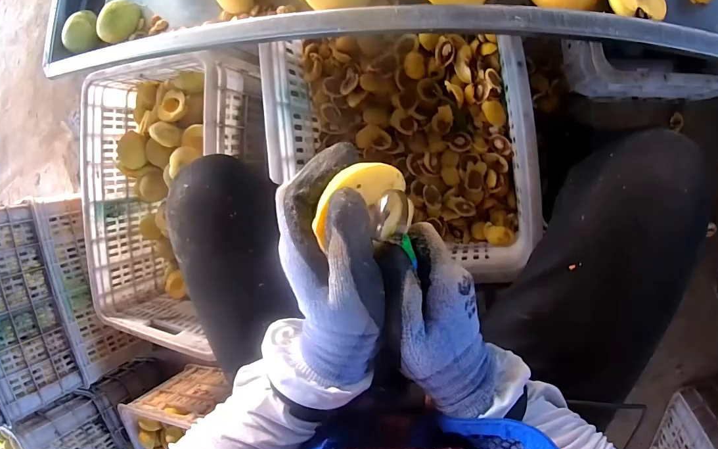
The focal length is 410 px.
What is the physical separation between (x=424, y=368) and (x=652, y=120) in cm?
68.0

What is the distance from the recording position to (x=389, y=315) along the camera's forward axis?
0.812 feet

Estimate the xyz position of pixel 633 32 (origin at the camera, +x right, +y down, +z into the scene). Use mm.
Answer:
(223, -143, 238)

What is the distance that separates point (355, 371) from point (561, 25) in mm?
303

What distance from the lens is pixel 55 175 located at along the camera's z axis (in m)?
1.08

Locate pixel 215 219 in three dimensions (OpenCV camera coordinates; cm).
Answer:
(-14.5, -0.4, 38.9)

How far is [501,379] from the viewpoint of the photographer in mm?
270

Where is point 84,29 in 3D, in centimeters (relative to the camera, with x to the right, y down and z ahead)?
(-38.7, -26.7, 42.2)

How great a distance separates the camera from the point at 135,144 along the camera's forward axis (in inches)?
27.84

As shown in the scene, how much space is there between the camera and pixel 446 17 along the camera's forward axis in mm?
285

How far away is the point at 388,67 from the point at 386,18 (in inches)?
10.76

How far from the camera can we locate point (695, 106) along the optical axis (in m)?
0.55

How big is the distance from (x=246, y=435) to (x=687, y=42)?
0.47 meters

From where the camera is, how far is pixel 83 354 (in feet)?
2.63

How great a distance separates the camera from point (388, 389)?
307mm

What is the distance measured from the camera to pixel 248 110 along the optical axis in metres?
0.68

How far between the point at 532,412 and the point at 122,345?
1.06 m
